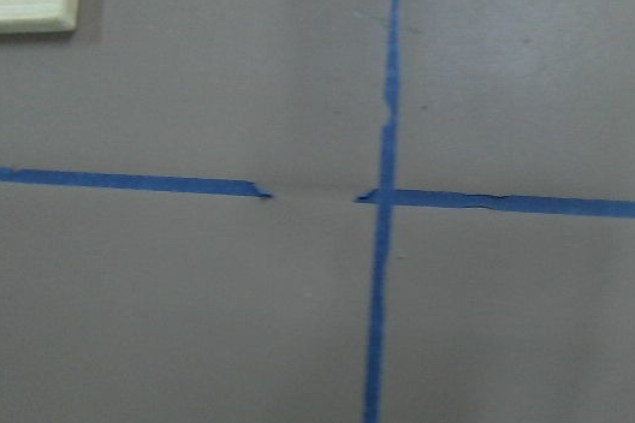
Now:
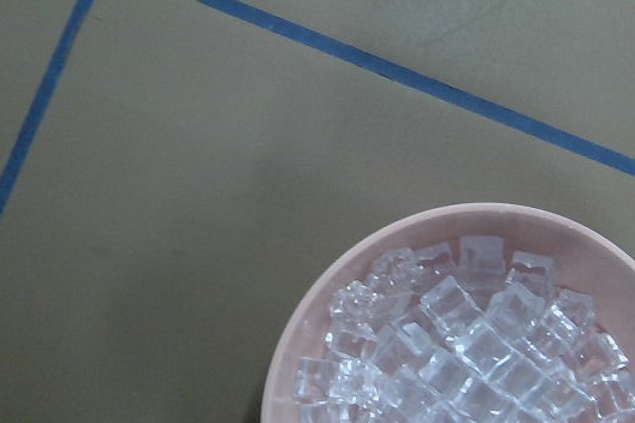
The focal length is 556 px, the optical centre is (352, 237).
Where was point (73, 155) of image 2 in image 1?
[422, 399]
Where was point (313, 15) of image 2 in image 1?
[614, 183]
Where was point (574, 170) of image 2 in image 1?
out of view
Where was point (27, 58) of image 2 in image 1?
[346, 317]
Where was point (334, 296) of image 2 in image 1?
out of view
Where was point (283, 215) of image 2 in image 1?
out of view
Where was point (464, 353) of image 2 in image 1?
out of view
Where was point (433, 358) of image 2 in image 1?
out of view
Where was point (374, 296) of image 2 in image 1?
out of view
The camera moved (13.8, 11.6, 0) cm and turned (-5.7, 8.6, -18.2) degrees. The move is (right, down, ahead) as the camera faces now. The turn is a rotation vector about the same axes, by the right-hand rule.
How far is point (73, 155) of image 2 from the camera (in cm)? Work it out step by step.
Match in image 1: (422, 399)
Lens distortion: small
With the camera's turn undone = (422, 399) rotated by (5.7, -8.6, 18.2) degrees = (295, 341)
Shift in x = 295 - 73 = 222 px
Pixels from centre = 295 - 352 = -57 px
Depth = (focal length · move right - pixels from centre · move ahead) / shift = (556 · 13.8 - (-57) · 0) / 222 = (7672.8 - 0) / 222 = 7672.8 / 222 = 34.6 cm
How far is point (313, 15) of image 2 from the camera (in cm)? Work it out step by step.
Match in image 1: (614, 183)
Lens distortion: small
With the camera's turn undone = (614, 183) rotated by (5.7, -8.6, 18.2) degrees = (533, 200)
Shift in x = 533 - 313 = 220 px
Pixels from centre = 533 - 352 = 181 px
Depth = (focal length · move right - pixels from centre · move ahead) / shift = (556 · 13.8 - 181 · 0) / 220 = (7672.8 - 0) / 220 = 7672.8 / 220 = 34.9 cm
